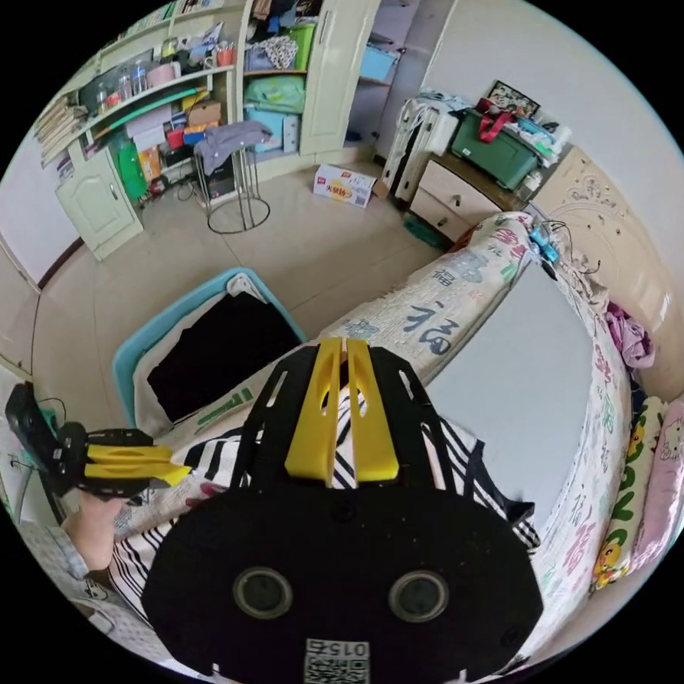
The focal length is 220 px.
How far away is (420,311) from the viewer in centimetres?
48.9

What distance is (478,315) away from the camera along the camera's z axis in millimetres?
511

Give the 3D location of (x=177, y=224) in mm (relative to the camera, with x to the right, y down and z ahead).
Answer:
(-1310, -944, 1274)

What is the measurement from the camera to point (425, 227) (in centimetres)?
147.2

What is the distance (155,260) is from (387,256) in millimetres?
1634

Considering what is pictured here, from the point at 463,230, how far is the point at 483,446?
143.6 centimetres

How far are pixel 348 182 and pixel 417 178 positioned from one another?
0.534 meters

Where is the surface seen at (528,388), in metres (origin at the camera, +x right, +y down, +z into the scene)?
(0.415, 0.102, 0.370)

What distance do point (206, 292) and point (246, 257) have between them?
66.1cm

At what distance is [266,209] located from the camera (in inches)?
56.55

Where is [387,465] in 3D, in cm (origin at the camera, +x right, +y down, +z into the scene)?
(1.4, 3.8, 6.0)

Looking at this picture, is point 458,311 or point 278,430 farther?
point 458,311

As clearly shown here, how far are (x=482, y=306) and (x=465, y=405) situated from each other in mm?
299

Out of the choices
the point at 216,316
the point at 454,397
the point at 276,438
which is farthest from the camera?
the point at 216,316

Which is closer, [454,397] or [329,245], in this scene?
[454,397]

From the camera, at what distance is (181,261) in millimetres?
1135

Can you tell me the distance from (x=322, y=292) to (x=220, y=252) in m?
0.737

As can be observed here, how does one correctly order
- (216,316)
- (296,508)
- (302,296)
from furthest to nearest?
(302,296) > (216,316) > (296,508)

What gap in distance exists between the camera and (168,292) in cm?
103.6

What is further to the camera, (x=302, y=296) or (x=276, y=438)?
(x=302, y=296)

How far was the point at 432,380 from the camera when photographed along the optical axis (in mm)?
412

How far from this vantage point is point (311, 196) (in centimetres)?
158.2

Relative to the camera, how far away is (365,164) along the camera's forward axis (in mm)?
2075
